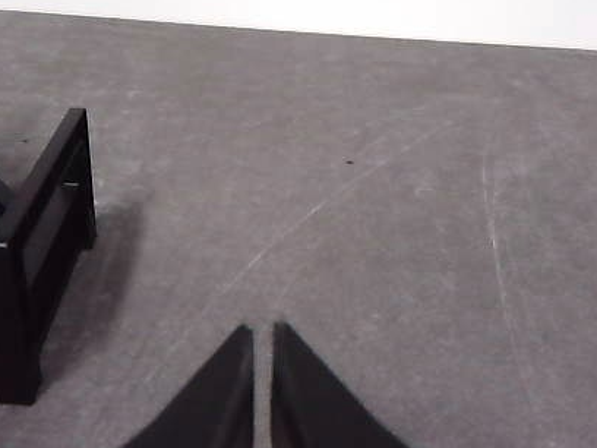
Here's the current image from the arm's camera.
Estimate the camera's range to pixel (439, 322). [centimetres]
33.0 centimetres
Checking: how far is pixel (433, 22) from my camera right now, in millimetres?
697 millimetres
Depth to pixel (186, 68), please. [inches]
22.9 inches
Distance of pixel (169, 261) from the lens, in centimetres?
34.9 centimetres
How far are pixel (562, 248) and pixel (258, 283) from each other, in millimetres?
183 millimetres
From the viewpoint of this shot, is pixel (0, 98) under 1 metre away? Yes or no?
Yes
